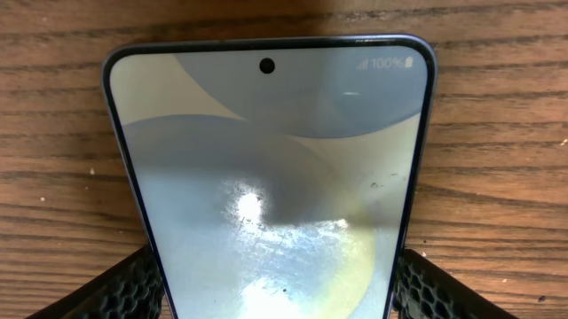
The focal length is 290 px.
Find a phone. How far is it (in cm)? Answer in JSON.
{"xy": [271, 127], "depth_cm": 6.9}
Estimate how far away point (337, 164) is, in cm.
7.3
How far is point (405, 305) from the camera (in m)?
0.088
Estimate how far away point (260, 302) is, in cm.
9.7
